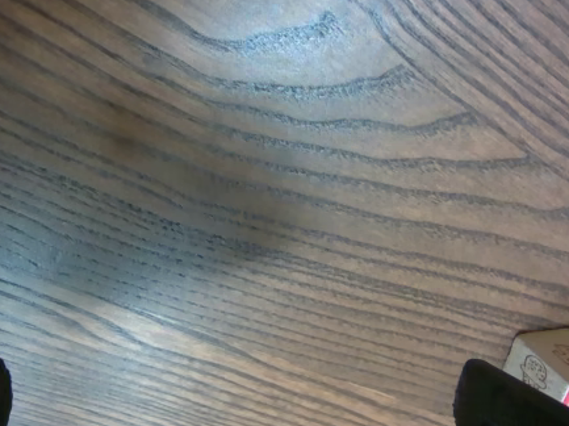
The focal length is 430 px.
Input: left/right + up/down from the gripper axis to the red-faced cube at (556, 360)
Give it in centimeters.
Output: The gripper should go 14.4 cm right and 5.9 cm down.
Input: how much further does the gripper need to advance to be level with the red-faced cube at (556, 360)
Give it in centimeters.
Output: 6.9 cm forward.
